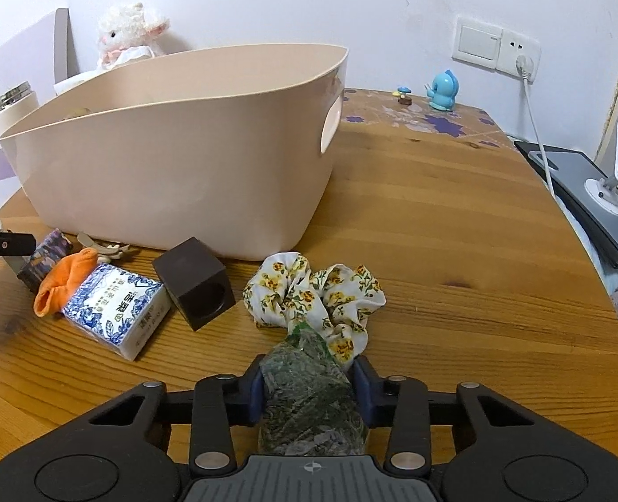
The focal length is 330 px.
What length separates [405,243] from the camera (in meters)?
0.244

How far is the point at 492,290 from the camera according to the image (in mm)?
210

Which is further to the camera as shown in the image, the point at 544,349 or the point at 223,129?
the point at 544,349

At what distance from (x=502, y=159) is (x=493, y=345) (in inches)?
11.88

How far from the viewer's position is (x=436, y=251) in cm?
23.9

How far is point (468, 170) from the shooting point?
340 mm

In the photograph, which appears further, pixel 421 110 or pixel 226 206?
pixel 421 110

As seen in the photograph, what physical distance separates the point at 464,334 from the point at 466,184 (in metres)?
0.191

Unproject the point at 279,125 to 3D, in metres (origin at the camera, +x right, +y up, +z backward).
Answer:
(-0.014, 0.062, -0.154)

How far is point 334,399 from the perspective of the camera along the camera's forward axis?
10.9 centimetres

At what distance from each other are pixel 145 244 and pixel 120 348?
0.305ft

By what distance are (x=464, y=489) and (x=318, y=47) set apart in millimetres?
336

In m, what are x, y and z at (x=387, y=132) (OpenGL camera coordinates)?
(0.101, 0.155, -0.404)

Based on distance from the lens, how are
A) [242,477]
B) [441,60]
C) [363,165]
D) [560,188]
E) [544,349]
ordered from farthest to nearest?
[441,60] → [560,188] → [363,165] → [544,349] → [242,477]

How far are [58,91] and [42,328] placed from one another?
47.8 centimetres

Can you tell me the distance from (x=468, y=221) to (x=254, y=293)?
7.75 inches

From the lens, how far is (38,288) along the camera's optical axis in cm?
20.0

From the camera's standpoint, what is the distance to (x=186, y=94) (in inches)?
13.40

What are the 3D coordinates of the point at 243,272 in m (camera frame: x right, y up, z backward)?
(-0.045, -0.014, -0.223)

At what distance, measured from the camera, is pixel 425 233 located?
0.832 ft

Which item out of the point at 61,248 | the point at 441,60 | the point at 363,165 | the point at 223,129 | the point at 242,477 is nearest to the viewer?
the point at 242,477

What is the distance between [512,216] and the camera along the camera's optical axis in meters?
0.278
